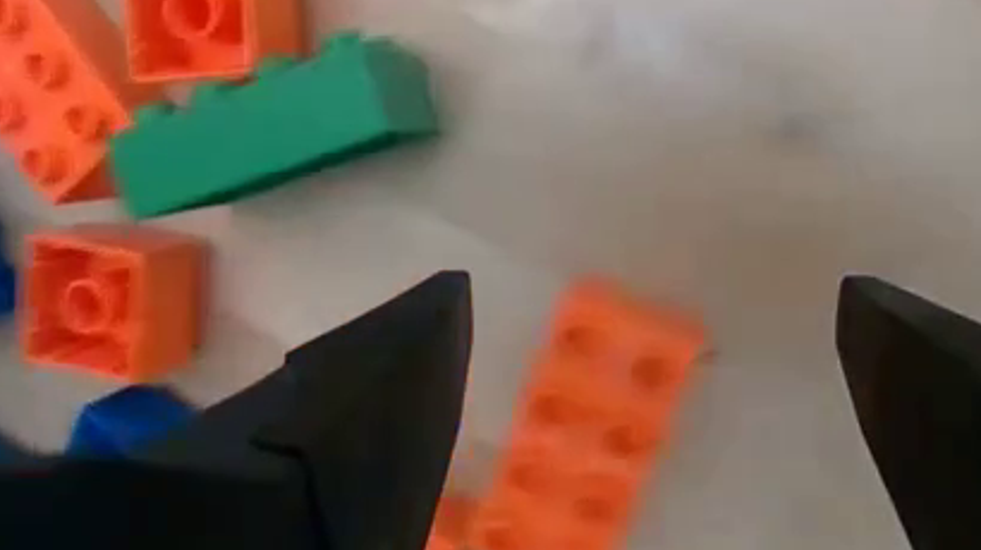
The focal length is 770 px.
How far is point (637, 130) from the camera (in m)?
0.179
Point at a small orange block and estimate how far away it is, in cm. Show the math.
Location: (113, 285)
Edges: (100, 375), (121, 226)
Size in the image = √((121 - 100)² + (375 - 226)²) = 150 px
Actual size ≈ 3.6 cm
Depth = focal length · actual size / size in the image = 770 · 3.6 / 150 = 18.5 cm
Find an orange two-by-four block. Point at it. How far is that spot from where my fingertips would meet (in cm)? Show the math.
Where the fingertips would meet: at (670, 298), depth ≈ 10.9 cm
Orange two-by-four block: at (623, 345), depth ≈ 16.3 cm
Forward = object depth - fingertip depth = 16.3 - 10.9 = 5.4 cm
Right of the fingertips ≈ -0.5 cm
Down from the fingertips ≈ 1.9 cm
Distance = √(forward² + right² + down²) = √(5.4² + (-0.5)² + 1.9²) = 5.7 cm
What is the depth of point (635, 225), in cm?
18.0
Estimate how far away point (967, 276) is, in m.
0.169
